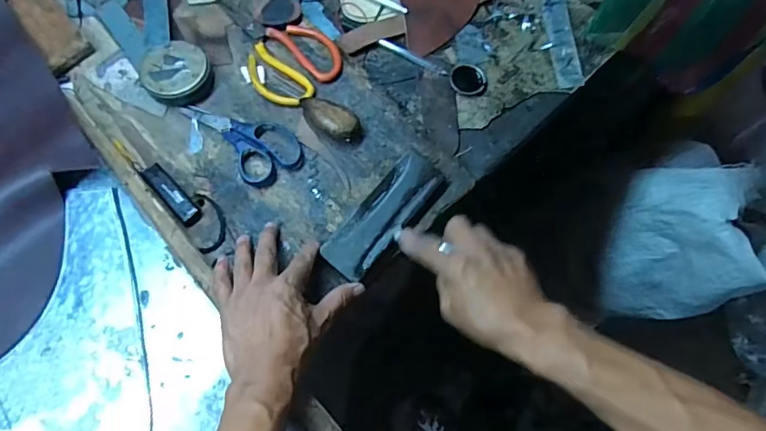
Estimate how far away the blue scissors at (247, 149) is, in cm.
55.8
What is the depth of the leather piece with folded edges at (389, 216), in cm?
51.7
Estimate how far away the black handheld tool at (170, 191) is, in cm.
53.0
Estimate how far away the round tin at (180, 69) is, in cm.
56.6
